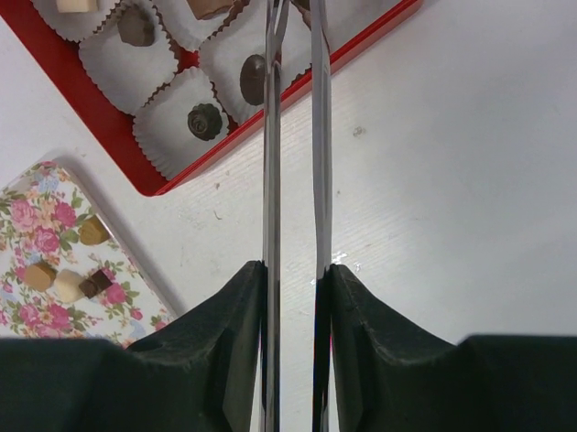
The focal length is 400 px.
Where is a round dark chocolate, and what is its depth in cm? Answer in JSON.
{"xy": [204, 119], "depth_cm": 31.6}
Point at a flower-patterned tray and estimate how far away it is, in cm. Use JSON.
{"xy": [39, 208], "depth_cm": 38.9}
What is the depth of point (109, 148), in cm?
29.2
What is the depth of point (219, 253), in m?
0.373
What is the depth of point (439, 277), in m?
0.343
